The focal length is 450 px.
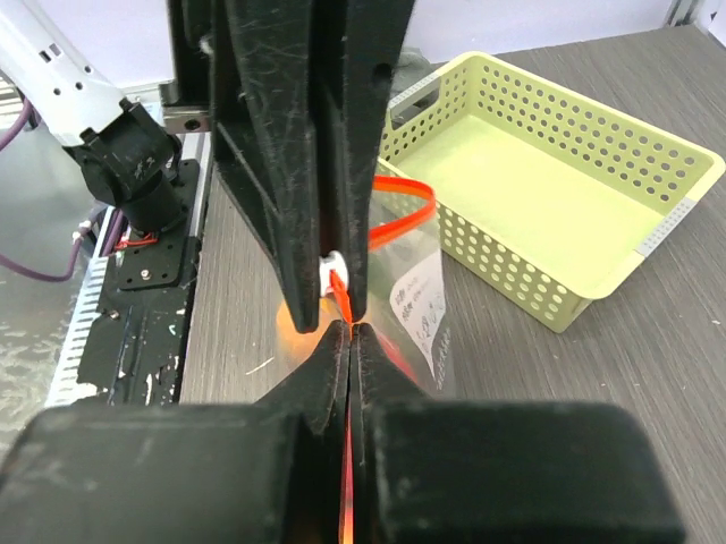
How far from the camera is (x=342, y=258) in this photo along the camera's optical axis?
14.6 cm

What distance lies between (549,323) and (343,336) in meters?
0.322

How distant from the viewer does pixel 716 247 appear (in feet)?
1.421

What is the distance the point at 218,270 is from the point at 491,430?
487 mm

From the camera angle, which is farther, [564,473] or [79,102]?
[79,102]

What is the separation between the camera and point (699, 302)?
1.326ft

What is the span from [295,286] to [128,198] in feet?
1.285

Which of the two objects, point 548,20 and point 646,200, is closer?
point 646,200

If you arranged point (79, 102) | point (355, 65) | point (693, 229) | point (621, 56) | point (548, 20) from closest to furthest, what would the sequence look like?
point (355, 65) < point (79, 102) < point (693, 229) < point (621, 56) < point (548, 20)

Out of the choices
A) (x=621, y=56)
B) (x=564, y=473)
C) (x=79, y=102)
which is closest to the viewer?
(x=564, y=473)

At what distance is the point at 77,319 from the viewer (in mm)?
474

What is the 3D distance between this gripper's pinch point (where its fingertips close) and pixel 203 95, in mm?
102

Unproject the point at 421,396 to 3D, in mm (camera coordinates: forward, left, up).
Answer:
(86, -12, -23)

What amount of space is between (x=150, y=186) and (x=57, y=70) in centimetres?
13.1

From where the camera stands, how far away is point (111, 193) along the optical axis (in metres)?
0.440

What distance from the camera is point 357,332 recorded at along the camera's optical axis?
0.132 metres

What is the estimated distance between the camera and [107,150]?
16.05 inches

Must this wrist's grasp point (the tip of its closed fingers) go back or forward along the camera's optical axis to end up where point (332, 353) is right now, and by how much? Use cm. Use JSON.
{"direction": "back", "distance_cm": 3.7}

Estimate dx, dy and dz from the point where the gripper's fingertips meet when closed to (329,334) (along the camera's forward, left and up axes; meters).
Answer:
(-0.020, 0.006, 0.001)

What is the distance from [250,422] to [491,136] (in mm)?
580

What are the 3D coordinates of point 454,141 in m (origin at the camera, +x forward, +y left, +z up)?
(0.556, -0.122, 0.170)

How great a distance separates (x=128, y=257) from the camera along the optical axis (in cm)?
50.4

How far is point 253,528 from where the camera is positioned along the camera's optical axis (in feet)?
0.103

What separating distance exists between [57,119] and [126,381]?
0.245m

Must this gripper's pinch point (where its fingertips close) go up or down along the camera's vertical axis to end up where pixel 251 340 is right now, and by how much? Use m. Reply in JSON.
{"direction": "down", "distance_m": 0.044}

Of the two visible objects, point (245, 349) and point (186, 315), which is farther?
point (186, 315)

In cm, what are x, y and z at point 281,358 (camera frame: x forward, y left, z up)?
(41.9, 7.0, -7.7)
